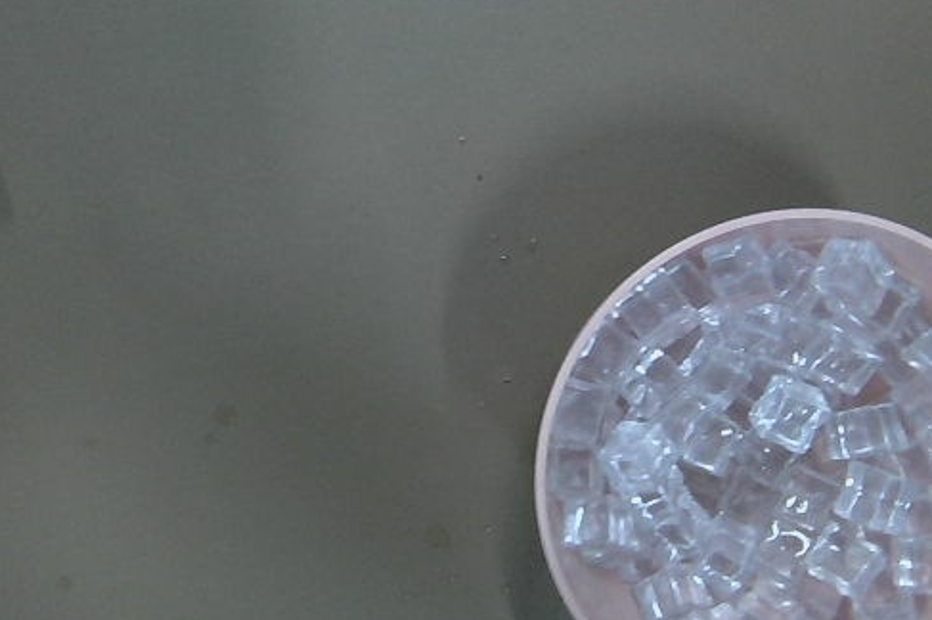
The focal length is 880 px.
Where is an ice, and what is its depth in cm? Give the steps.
Location: (791, 410)
Endpoints: (761, 396), (817, 430)
Size in the image = sqrt((817 - 761)**2 + (430 - 396)**2) = 66 px
Physical size ~ 2.8 cm
Depth = focal length * physical size / size in the image = 880 * 2.8 / 66 = 37.3 cm
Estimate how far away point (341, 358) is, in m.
0.41
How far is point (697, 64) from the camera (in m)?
0.40
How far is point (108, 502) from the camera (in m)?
0.41
